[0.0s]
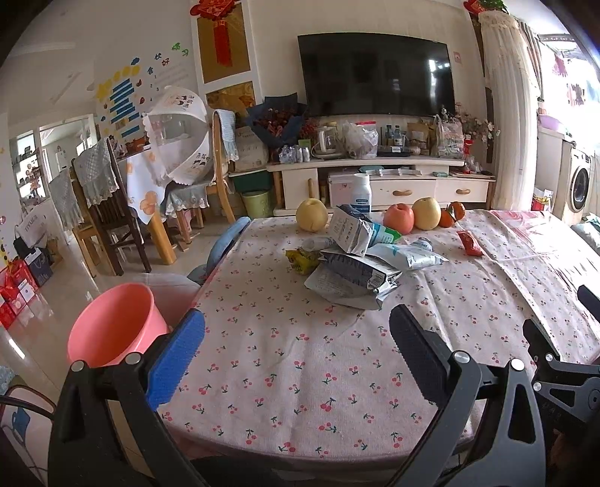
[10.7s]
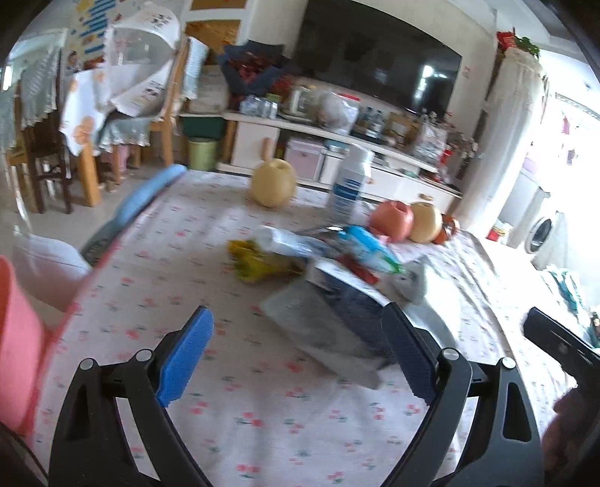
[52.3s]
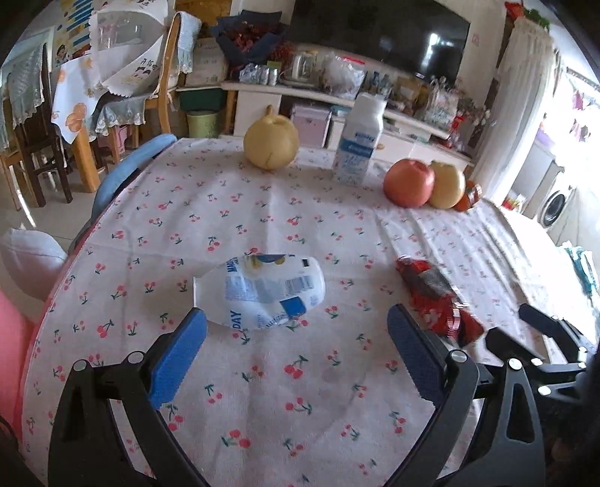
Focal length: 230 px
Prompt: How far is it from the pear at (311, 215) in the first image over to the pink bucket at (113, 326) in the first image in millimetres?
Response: I'd say 523 mm.

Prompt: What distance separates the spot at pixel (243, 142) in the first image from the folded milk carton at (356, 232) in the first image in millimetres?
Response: Just about 1532 mm.

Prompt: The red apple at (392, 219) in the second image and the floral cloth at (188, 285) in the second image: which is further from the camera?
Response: The red apple is the farther one.

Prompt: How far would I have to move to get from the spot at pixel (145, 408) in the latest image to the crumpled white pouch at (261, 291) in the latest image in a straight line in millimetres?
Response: Approximately 115 mm.

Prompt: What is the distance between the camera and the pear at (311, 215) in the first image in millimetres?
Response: Roughly 546 mm from the viewpoint.

